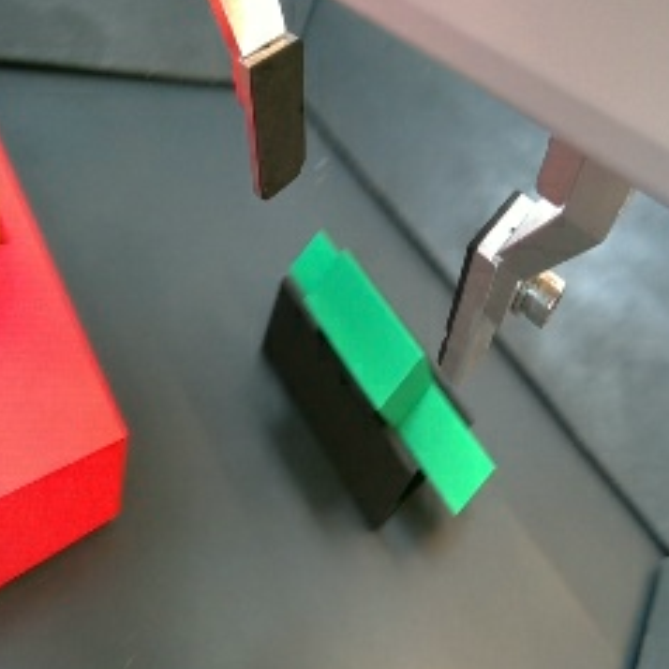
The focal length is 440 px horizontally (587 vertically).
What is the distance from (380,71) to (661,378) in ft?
1.267

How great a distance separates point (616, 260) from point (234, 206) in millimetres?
364

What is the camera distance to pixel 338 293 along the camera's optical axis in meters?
0.230

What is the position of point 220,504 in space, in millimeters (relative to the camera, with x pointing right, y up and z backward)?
(-60, -68, -232)

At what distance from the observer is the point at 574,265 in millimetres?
432

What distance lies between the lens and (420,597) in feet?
0.819

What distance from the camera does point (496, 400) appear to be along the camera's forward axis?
0.386 m

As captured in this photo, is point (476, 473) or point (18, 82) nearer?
point (476, 473)

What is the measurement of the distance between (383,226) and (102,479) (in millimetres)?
360

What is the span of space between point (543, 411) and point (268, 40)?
1.198ft

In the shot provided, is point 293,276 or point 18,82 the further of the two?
point 18,82

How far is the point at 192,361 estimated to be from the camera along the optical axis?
275 millimetres

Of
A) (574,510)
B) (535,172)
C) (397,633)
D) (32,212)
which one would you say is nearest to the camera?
(397,633)

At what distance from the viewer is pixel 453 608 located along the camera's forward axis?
0.254m

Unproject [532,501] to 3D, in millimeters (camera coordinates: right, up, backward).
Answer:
(151, -96, -333)

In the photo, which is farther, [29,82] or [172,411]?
[29,82]

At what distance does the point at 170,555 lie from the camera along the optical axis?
207mm

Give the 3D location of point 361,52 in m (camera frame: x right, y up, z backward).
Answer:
(0.033, 0.264, -0.550)

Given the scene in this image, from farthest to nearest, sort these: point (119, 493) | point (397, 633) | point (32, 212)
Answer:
point (32, 212), point (397, 633), point (119, 493)

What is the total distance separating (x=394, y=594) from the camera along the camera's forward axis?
24.4 centimetres

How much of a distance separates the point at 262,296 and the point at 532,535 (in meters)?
0.238

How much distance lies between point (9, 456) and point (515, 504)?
308mm

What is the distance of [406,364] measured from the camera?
21.3cm
